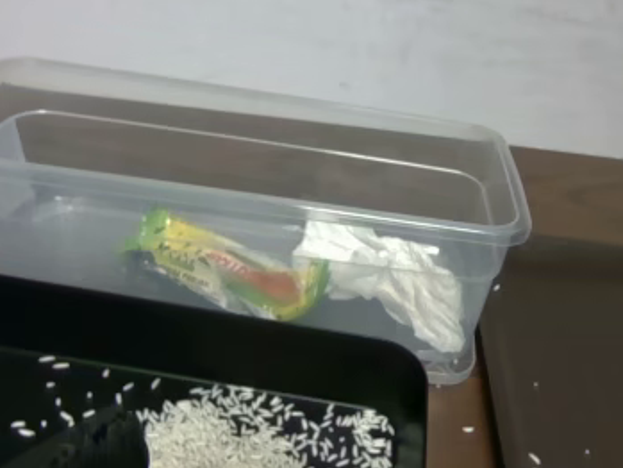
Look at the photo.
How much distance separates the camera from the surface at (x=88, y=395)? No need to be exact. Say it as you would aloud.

Thirty centimetres.

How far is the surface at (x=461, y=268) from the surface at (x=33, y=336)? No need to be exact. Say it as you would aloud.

Twenty-two centimetres.

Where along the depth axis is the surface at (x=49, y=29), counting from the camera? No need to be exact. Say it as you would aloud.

Fifty-nine centimetres.

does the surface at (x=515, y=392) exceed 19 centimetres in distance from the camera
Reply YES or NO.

YES.

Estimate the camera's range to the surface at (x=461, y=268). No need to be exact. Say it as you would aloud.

Twenty-eight centimetres.

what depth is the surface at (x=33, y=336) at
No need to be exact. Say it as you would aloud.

Thirty-two centimetres.

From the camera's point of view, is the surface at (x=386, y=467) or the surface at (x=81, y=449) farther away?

The surface at (x=386, y=467).

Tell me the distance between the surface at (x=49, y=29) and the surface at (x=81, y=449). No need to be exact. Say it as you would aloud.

Fifty-nine centimetres.

